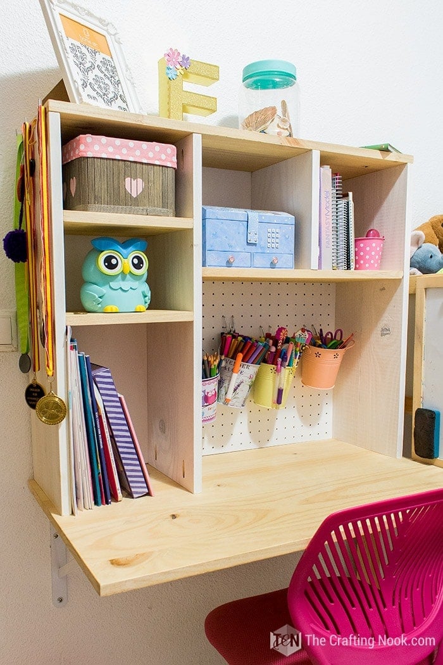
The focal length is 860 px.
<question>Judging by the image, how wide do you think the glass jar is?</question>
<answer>0.12m</answer>
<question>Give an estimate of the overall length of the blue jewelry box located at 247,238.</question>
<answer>0.18m</answer>
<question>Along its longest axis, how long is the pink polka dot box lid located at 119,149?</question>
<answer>0.20m</answer>
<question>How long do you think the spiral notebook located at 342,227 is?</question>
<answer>0.20m</answer>
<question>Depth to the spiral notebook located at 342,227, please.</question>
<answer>1.82m</answer>
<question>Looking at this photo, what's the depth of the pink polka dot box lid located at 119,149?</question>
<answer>1.53m</answer>
